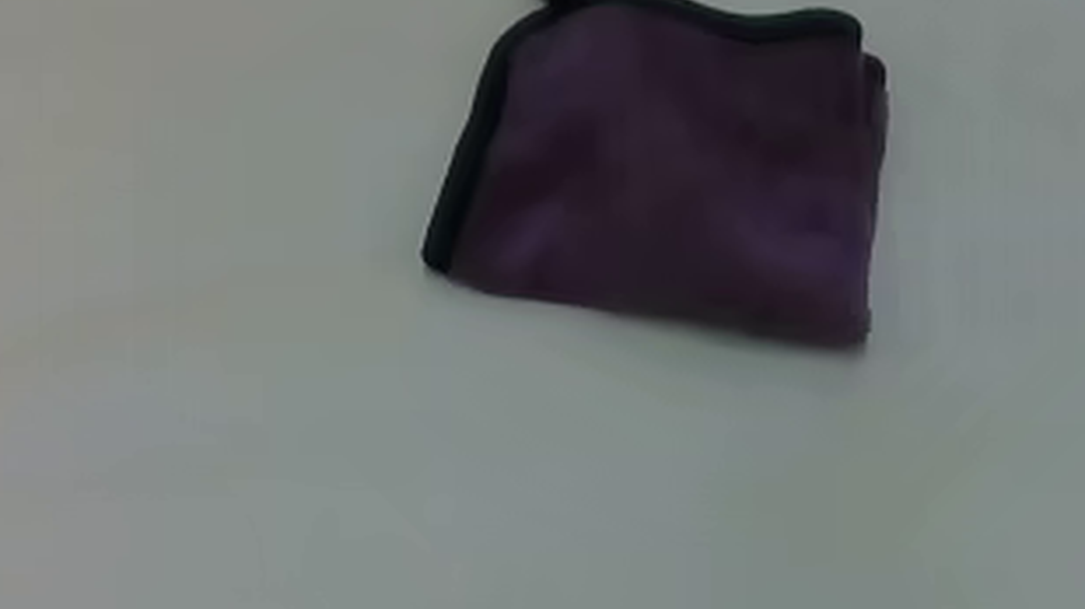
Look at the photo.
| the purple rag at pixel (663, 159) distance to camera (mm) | 595 |
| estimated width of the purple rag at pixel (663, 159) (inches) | 4.6 |
